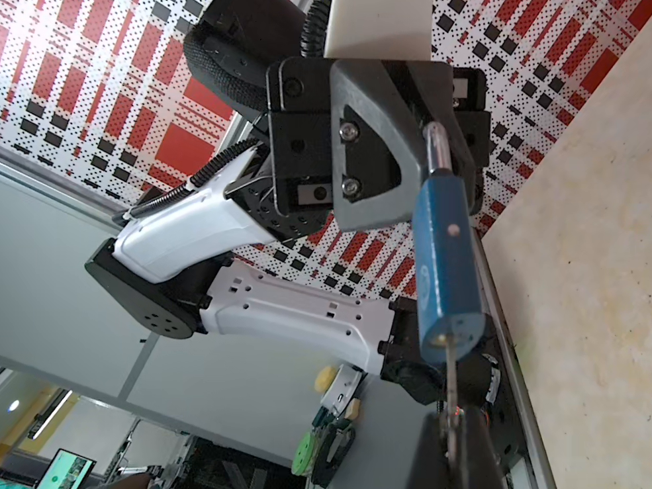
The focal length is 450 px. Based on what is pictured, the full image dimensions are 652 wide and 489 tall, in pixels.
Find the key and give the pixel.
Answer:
(447, 385)

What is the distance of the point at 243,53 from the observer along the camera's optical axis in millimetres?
253

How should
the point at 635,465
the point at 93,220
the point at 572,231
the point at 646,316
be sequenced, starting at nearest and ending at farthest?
the point at 635,465
the point at 646,316
the point at 572,231
the point at 93,220

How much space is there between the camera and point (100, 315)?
3.183ft

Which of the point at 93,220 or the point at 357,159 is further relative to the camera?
the point at 93,220

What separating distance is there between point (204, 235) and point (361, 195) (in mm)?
259

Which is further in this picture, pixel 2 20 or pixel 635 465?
pixel 2 20

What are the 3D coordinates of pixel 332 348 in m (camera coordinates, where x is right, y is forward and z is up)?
(0.013, 0.501, -0.101)

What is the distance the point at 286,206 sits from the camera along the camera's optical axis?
8.41 inches

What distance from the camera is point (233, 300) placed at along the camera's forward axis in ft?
1.70

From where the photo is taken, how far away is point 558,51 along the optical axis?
610 mm

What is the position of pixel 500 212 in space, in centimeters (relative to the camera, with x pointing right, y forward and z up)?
(31.5, 75.7, 5.3)

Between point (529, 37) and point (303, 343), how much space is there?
524mm

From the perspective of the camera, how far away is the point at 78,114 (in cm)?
78.0

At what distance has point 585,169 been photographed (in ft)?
1.70

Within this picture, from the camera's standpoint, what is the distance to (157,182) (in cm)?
82.2

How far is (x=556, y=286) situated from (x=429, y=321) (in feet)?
1.52

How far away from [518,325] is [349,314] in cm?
21.4
